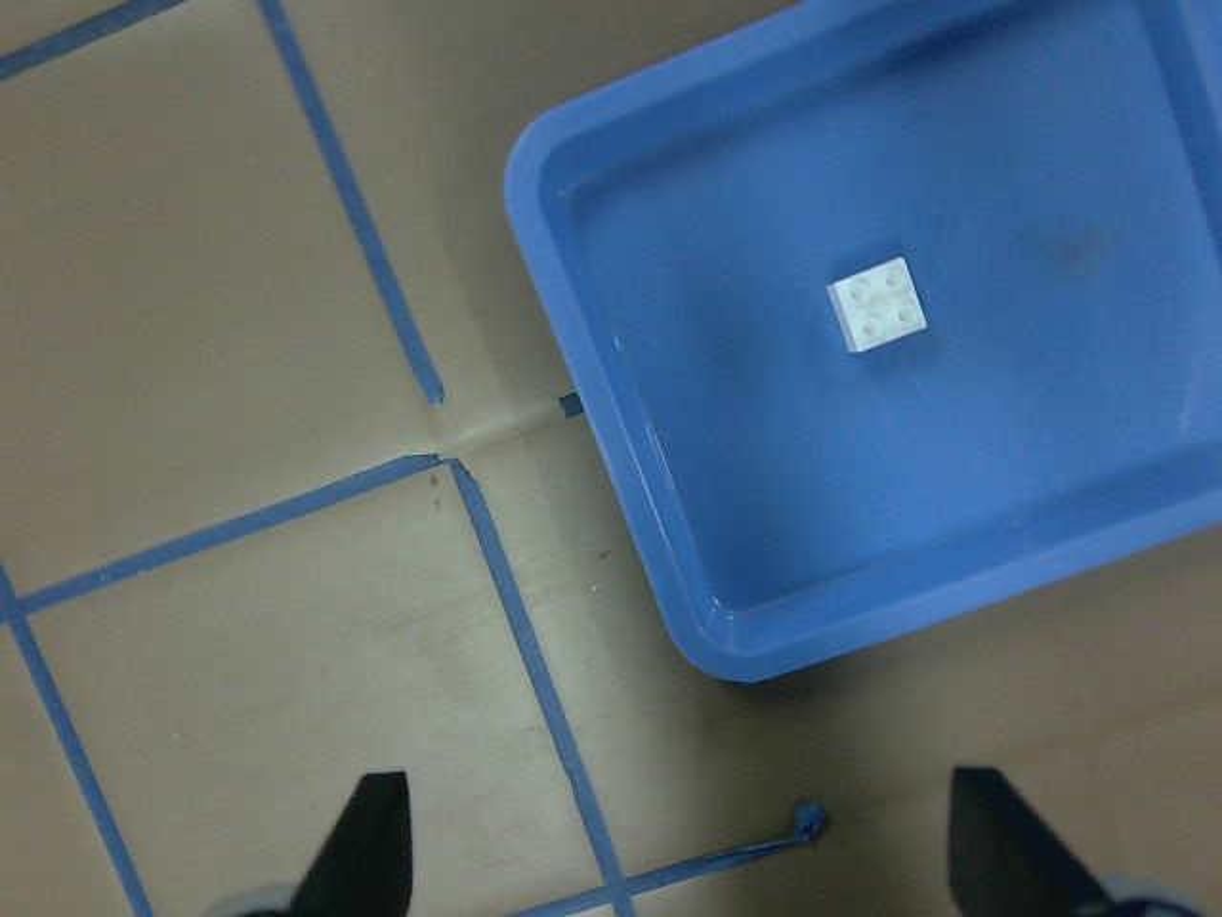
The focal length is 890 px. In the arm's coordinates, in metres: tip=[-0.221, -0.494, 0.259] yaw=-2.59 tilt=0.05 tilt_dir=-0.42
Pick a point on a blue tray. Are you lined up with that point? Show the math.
Blue tray: pixel (825, 497)
Going straight down, the gripper lands at: (662, 550)
Gap right in the image ≈ 0.078 m
Gap up in the image ≈ 0.019 m
Image right, in the arm's axes = (cos(yaw), sin(yaw)) = (cos(-2.59), sin(-2.59)) = (-0.852, -0.524)
Image up, in the arm's axes = (-sin(yaw), cos(yaw)) = (0.524, -0.852)
Move = gap right · image right + gap up · image up = 0.078 · (-0.852, -0.524) + 0.019 · (0.524, -0.852) = (-0.057, -0.057) m
New position = tip + move = (-0.221, -0.494) + (-0.057, -0.057) = (-0.278, -0.551) m
Length of the move = √((-0.057)² + (-0.057)²) = 0.081 m
Lined up (within 0.02 m)? 0.081 ≥ 0.02, so no
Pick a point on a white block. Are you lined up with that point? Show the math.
White block: pixel (875, 304)
Going straight down, the gripper lands at: (662, 550)
Gap right in the image ≈ 0.095 m
Gap up in the image ≈ 0.107 m
Image right, in the arm's axes = (cos(yaw), sin(yaw)) = (cos(-2.59), sin(-2.59)) = (-0.852, -0.524)
Image up, in the arm's axes = (-sin(yaw), cos(yaw)) = (0.524, -0.852)
Move = gap right · image right + gap up · image up = 0.095 · (-0.852, -0.524) + 0.107 · (0.524, -0.852) = (-0.025, -0.141) m
New position = tip + move = (-0.221, -0.494) + (-0.025, -0.141) = (-0.246, -0.635) m
Length of the move = √((-0.025)² + (-0.141)²) = 0.143 m
Lined up (within 0.02 m)? 0.143 ≥ 0.02, so no
